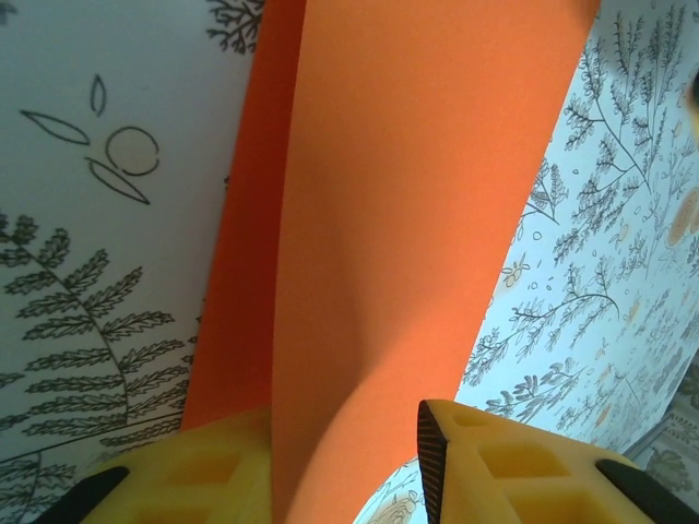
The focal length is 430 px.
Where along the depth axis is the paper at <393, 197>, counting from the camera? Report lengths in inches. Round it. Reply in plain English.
It's 4 in away.
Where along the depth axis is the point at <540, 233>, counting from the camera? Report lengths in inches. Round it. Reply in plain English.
It's 6 in away.
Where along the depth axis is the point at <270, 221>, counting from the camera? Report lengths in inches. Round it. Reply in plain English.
It's 3 in away.
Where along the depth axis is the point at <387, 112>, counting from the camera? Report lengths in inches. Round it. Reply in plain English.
It's 3 in away.
